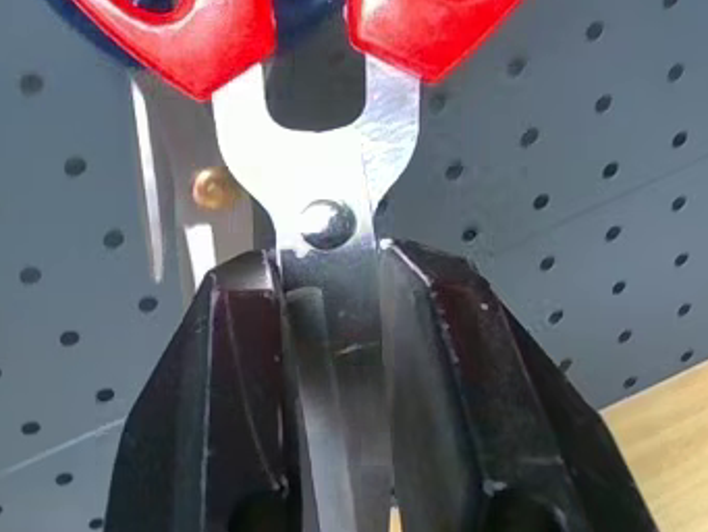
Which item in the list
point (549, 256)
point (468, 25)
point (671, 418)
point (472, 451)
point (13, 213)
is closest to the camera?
point (472, 451)

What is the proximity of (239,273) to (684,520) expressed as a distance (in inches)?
9.46

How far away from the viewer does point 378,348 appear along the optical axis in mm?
103

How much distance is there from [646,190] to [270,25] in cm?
20.1

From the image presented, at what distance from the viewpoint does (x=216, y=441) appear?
0.067m

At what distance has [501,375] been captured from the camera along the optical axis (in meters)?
0.077

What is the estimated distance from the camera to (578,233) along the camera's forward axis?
0.876ft

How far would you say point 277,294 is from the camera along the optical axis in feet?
0.294

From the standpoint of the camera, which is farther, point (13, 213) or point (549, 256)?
point (549, 256)

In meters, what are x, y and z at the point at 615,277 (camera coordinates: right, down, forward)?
(0.086, 0.003, 0.284)

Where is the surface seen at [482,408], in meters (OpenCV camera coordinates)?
(0.011, 0.012, 0.073)

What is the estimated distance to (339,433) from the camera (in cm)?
10.5

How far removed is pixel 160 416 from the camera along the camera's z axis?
0.073 m

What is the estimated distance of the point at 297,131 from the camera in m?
0.096

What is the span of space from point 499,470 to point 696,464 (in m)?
0.257

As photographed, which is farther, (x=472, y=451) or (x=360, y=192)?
(x=360, y=192)

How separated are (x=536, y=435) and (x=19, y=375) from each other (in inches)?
7.55

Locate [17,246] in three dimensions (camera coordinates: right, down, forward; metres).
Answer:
(-0.087, -0.005, 0.204)

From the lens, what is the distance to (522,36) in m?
0.220

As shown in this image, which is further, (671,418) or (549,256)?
(671,418)

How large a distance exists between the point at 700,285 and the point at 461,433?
25.5cm

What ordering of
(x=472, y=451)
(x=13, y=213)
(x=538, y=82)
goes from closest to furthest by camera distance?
(x=472, y=451), (x=13, y=213), (x=538, y=82)

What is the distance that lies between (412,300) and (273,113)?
2.8 centimetres
